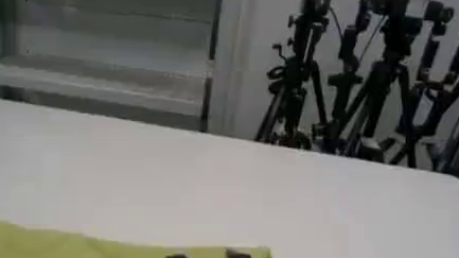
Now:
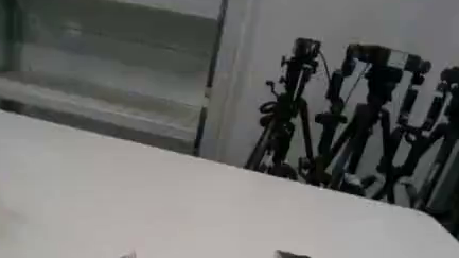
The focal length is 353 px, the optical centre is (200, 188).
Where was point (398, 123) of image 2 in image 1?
[417, 79]
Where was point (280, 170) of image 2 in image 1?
[293, 139]
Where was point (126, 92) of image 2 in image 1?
[128, 69]
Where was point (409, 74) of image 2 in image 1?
[430, 24]
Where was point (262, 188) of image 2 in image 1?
[274, 162]
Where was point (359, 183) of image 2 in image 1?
[377, 146]
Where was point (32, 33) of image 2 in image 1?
[25, 13]
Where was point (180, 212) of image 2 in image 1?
[187, 196]
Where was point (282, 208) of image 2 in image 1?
[297, 183]
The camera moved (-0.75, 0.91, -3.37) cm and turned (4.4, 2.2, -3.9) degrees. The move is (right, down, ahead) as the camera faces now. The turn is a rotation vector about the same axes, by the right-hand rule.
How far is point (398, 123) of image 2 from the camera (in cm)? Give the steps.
In image 1: (417, 79)
Lens distortion: small
Without the rotation = (417, 79) rotated by (-4.4, -2.2, 3.9) degrees = (401, 124)
Parallax in x = 401 - 398 = 3 px, too small to triangulate
Depth by eye ≈ 119.4 cm
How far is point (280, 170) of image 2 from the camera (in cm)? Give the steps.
In image 1: (293, 139)
Lens distortion: small
Without the rotation = (293, 139) rotated by (-4.4, -2.2, 3.9) degrees = (280, 173)
Parallax in y = 173 - 170 = 3 px, too small to triangulate
Depth by eye ≈ 111.1 cm
